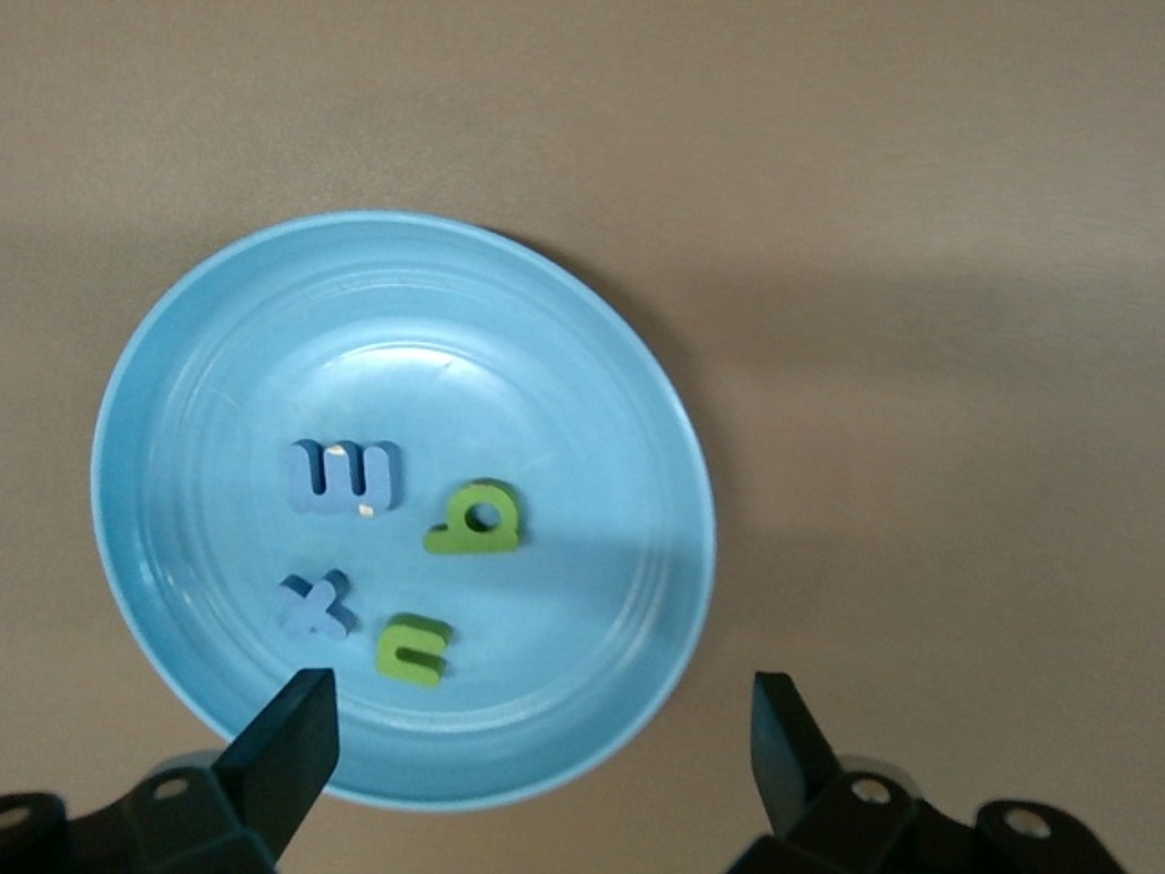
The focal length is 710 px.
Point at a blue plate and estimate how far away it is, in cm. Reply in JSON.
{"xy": [547, 365], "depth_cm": 22.4}
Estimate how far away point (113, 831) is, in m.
0.101
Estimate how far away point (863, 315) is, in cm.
22.1
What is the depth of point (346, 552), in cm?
24.8
